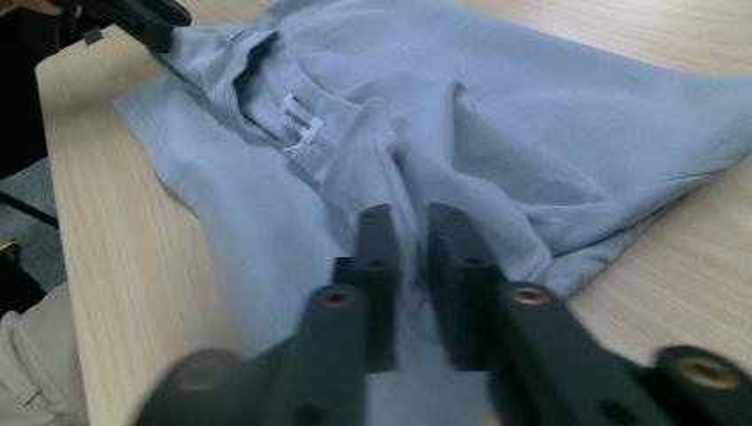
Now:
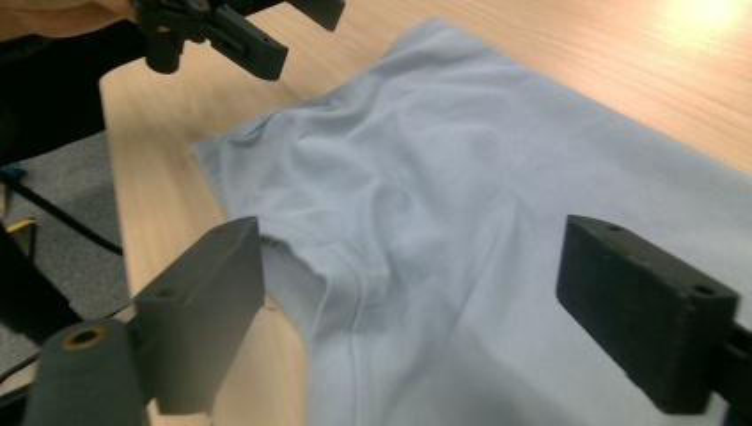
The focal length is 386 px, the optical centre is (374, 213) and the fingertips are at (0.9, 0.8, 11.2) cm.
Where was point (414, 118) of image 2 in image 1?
[299, 43]
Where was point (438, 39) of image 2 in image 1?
out of view
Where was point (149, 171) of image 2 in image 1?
[80, 133]
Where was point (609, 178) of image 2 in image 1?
[460, 62]
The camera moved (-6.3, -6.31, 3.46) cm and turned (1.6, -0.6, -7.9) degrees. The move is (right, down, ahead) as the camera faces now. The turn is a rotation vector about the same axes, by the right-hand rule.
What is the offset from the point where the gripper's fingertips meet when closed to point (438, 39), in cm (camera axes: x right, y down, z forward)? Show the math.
In image 1: out of view, so can't triangulate
Depth by eye ≈ 31.0 cm
Right of the camera = (x − centre x) × depth ÷ focal length = (438 − 374) × 31.0 ÷ 386 = 5.1 cm
Down from the camera = (y − centre y) × depth ÷ focal length = (39 − 213) × 31.0 ÷ 386 = -14.0 cm
From the fingertips = (right, down, depth) − fingertips = (5.1, -14.0, 31.0) − (0.9, 0.8, 11.2) = (4.2, -14.8, 19.8) cm
Is that point where the fingertips would close? no
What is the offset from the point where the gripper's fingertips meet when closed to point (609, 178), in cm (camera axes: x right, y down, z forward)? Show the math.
In image 1: (460, 62)
Lens distortion: small
Corrected for the turn = (460, 62) rotated by (-1.6, 0.6, 7.9) degrees = (482, 87)
Disparity in x = 482 − 609 = -127 px
Pixels from centre = 482 − 374 = 108 px
Depth = (focal length × move right − pixels from centre × move ahead) ÷ disparity = (386 × (-6.3) − 108 × 3.46) ÷ (-127) = (-2431.8 − 373.68) ÷ (-127) = -2805.48 ÷ (-127) = 22.1 cm
Right of the camera = (x − centre x) × depth ÷ focal length = (609 − 374) × 22.1 ÷ 386 = 13.5 cm
Down from the camera = (y − centre y) × depth ÷ focal length = (178 − 213) × 22.1 ÷ 386 = -2.0 cm
From the fingertips = (right, down, depth) − fingertips = (13.5, -2.0, 22.1) − (0.9, 0.8, 11.2) = (12.6, -2.8, 10.9) cm
Is that point where the fingertips would close? no
